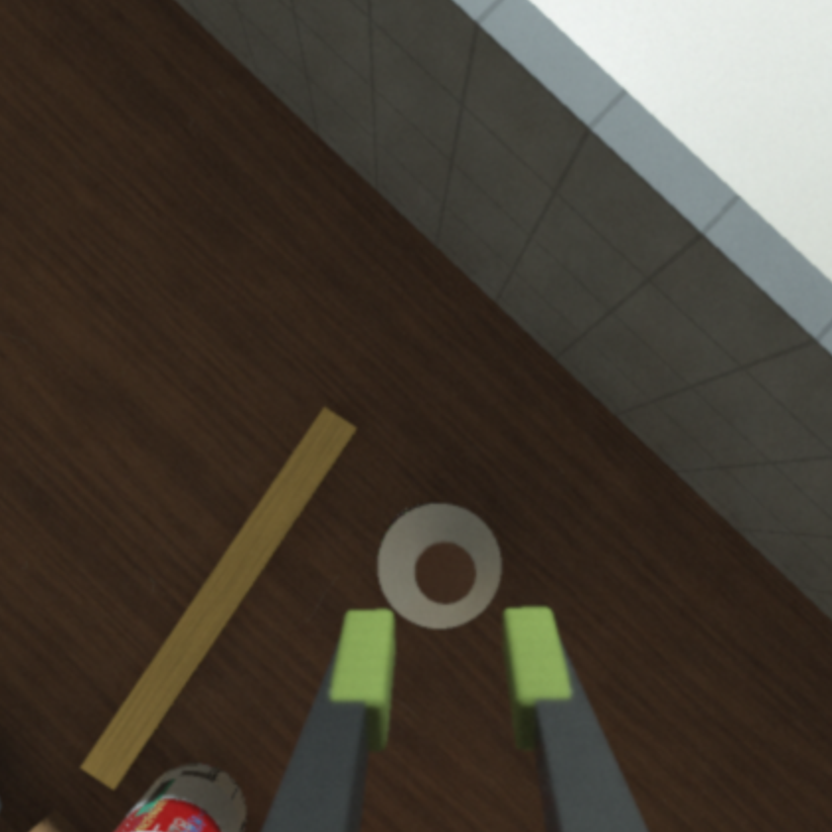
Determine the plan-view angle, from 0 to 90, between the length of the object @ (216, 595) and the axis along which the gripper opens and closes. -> roughly 56 deg
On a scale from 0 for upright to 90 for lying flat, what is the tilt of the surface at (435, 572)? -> roughly 90 deg
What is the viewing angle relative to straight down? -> roughly 7 deg
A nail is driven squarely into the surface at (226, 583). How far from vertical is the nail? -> roughly 0 deg
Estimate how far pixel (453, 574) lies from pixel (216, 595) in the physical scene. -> roughly 19.0 cm
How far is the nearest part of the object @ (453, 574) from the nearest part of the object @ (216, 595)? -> roughly 5.3 cm
